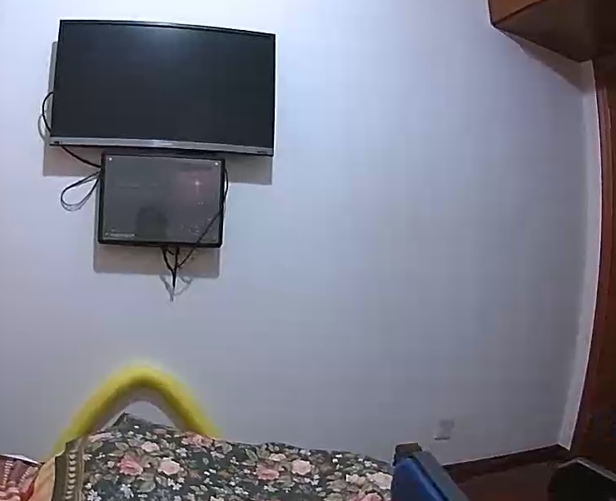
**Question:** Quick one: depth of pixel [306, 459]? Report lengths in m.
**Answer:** ~0.96 metres.

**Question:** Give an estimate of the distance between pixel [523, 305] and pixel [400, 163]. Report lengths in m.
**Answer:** ~0.88 metres.

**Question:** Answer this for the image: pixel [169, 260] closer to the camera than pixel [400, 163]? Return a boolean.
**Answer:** True

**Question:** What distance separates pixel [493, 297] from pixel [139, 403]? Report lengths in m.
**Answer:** ~1.50 metres.

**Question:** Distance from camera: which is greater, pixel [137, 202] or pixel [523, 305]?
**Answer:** Pixel [523, 305].

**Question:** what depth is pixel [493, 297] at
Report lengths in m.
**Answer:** ~2.12 metres.

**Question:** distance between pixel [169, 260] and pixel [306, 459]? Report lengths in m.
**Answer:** ~0.89 metres.

